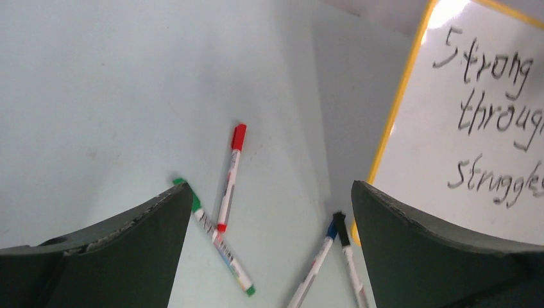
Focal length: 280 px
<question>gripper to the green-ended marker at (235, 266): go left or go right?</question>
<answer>Left</answer>
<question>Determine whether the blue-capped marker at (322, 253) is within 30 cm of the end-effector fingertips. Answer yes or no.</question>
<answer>Yes</answer>
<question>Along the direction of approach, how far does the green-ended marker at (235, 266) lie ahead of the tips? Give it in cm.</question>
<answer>Roughly 1.0 cm</answer>
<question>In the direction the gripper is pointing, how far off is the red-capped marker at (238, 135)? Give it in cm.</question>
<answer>Roughly 16.3 cm</answer>
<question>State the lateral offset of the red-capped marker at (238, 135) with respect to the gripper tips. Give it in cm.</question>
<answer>4.3 cm left</answer>
